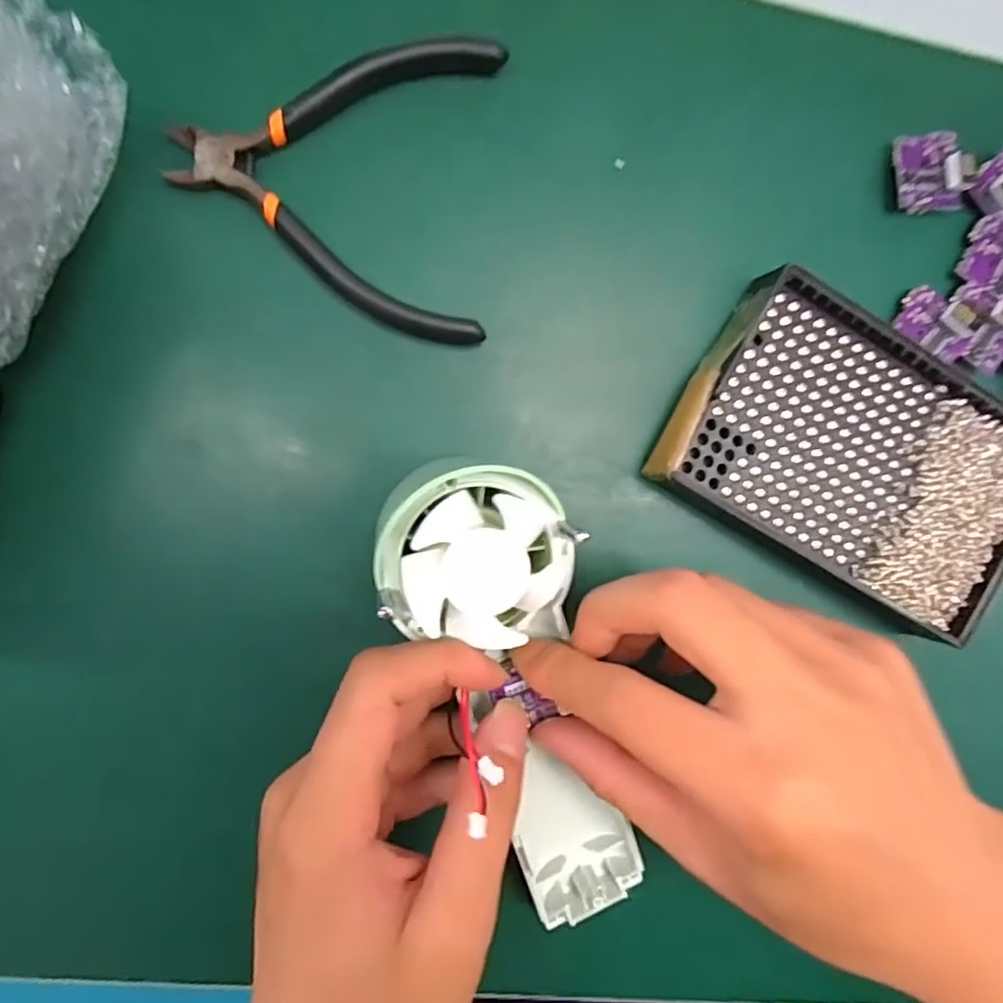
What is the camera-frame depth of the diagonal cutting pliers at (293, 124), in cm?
21.5
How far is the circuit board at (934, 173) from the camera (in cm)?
23.9
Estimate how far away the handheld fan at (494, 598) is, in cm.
21.3
